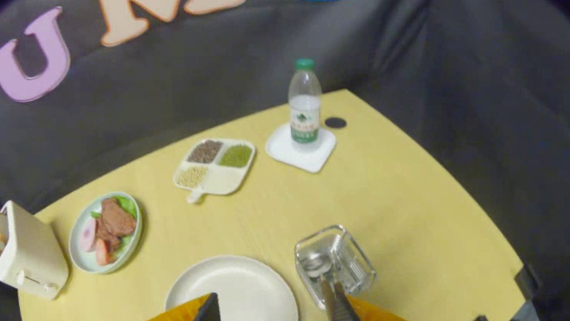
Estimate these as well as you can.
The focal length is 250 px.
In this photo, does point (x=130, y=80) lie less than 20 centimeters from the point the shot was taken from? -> no
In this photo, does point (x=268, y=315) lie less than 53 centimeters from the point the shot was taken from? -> yes
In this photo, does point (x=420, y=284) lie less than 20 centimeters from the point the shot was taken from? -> no
